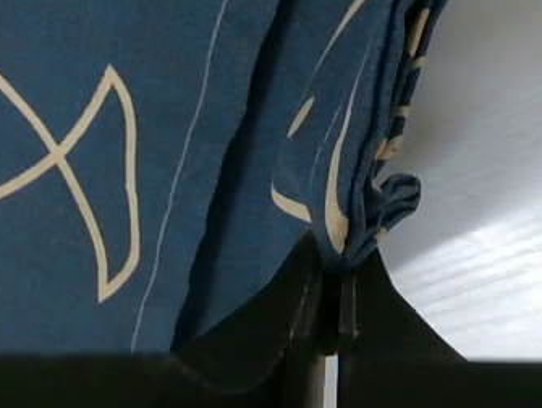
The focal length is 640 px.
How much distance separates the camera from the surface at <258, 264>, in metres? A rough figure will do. Around 0.23 m.
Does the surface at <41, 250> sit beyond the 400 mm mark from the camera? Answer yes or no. No.
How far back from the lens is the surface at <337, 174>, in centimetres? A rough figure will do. Around 13 cm.
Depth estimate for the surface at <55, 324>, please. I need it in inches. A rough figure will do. 12 in.
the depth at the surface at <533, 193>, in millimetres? 184 mm from the camera.
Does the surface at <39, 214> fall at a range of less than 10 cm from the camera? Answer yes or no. No.
